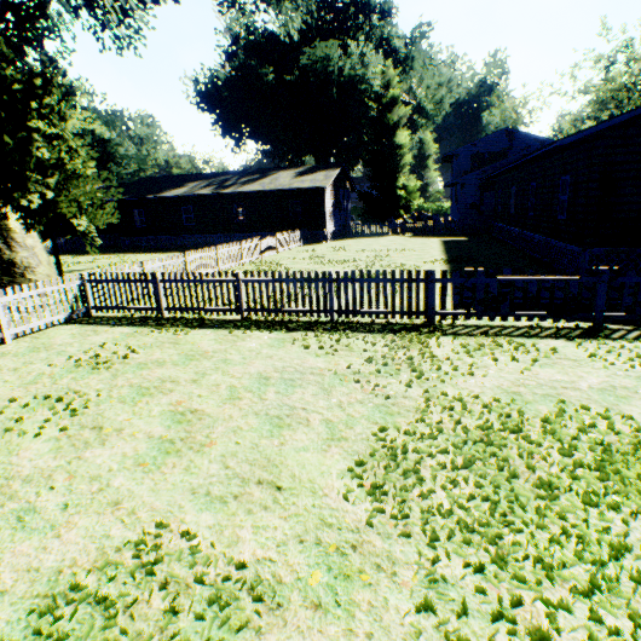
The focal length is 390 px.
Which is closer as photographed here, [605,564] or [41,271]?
[605,564]

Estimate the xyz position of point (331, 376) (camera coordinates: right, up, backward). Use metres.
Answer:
(0.21, -0.96, -6.69)

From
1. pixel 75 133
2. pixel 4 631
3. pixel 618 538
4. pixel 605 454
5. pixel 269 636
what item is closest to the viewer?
pixel 269 636

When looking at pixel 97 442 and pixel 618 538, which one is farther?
pixel 97 442

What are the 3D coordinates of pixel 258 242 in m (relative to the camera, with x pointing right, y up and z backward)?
(-3.64, 4.64, -22.91)

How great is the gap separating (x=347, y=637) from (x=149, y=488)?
2.60 meters

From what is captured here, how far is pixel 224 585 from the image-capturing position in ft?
10.0

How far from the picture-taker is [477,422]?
5033 mm

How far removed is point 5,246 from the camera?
1513 cm

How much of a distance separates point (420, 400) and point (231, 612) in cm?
361

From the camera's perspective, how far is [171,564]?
3346 millimetres

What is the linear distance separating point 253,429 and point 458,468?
262 cm

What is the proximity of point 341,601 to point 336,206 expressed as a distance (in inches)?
1338

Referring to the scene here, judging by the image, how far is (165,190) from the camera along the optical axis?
3454 cm

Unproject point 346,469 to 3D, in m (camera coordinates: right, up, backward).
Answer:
(0.30, -1.64, -4.32)

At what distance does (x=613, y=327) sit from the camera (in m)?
8.21

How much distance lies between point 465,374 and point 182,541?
478 centimetres

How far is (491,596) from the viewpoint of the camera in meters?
2.85

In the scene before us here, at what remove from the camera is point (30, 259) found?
15468 mm

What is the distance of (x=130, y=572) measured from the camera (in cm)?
326

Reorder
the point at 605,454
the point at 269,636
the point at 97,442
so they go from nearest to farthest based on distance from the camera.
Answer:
the point at 269,636 → the point at 605,454 → the point at 97,442

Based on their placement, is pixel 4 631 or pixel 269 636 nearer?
pixel 269 636

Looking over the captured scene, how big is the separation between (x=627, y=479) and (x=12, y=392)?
8.90 m
